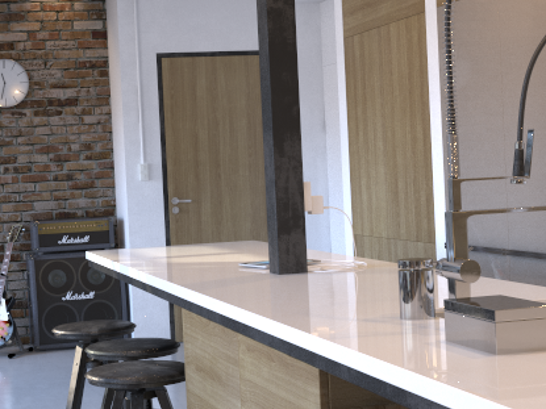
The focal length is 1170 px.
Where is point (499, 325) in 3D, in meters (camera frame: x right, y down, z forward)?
(0.39, 0.21, 2.09)

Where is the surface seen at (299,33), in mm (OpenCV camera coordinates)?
(193, -1284, 8803)

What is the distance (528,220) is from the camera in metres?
5.07

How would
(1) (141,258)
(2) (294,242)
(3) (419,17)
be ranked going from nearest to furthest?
(2) (294,242)
(1) (141,258)
(3) (419,17)

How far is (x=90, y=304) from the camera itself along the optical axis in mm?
8450

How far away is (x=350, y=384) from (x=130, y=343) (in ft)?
6.46

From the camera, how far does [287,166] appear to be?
3789 mm

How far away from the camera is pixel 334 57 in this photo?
8.61 meters

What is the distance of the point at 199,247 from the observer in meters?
5.26

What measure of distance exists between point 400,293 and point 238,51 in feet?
20.4

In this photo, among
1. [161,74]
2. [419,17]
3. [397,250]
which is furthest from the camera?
[161,74]

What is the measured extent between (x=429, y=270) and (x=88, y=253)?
2944 mm

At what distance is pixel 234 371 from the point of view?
304 centimetres

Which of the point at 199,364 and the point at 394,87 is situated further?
the point at 394,87

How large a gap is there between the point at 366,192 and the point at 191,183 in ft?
7.00

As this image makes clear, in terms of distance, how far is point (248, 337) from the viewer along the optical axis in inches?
115

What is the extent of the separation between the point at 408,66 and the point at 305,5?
285 cm

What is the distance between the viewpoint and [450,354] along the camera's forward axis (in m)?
2.12

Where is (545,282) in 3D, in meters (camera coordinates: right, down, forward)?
(1.12, 0.32, 4.96)

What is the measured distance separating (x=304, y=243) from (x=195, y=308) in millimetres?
543

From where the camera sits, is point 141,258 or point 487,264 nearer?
point 141,258

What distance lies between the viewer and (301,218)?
381cm

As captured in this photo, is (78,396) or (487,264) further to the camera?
(487,264)
